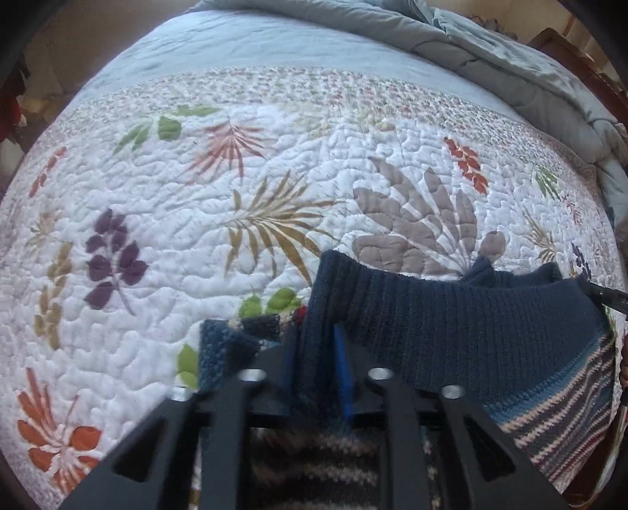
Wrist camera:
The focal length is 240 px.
Range to the surface at x=131, y=314? Answer in a sentence.
Answer:
The depth is 5in.
Range to the surface at x=138, y=270? Answer in a sentence.
Answer:
The depth is 6in.
Range to the surface at x=488, y=101? Answer in a sentence.
Answer:
The depth is 14in.
Range to the surface at x=212, y=313? Answer in a sentence.
Answer:
The depth is 6in.
